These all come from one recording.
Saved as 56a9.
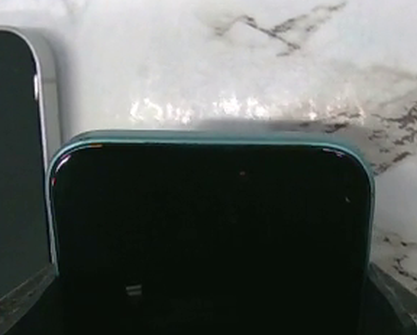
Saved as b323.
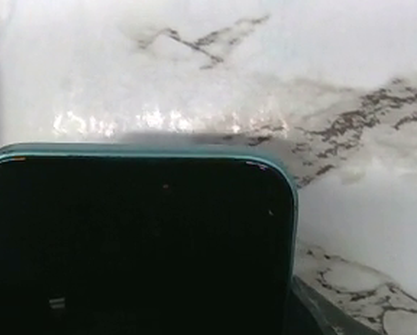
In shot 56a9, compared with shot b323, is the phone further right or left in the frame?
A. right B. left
A.
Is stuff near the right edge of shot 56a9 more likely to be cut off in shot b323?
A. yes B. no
B.
